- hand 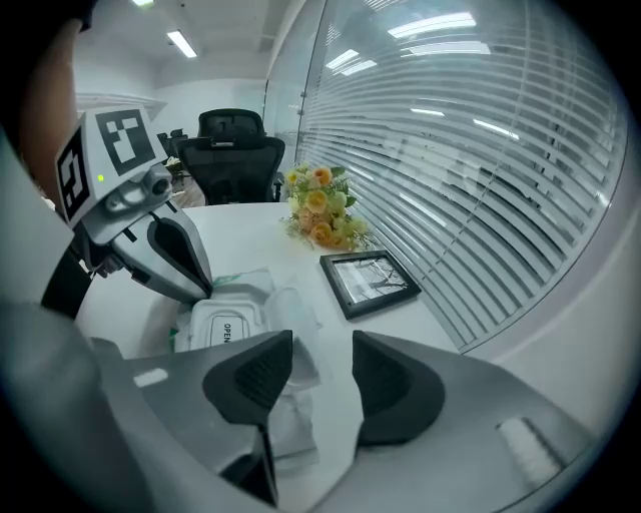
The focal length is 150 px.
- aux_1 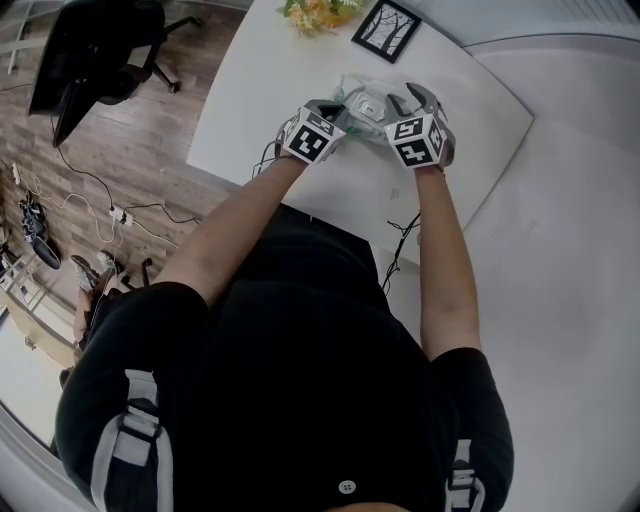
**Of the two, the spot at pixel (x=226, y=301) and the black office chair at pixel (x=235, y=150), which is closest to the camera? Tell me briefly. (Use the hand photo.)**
The spot at pixel (x=226, y=301) is closer to the camera.

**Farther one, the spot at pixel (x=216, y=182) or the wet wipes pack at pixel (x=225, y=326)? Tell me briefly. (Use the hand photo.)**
It's the spot at pixel (x=216, y=182).

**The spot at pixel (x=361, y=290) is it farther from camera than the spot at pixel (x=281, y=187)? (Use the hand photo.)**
no

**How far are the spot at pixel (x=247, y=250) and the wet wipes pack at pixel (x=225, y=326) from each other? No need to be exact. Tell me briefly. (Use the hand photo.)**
It's about 6 in.

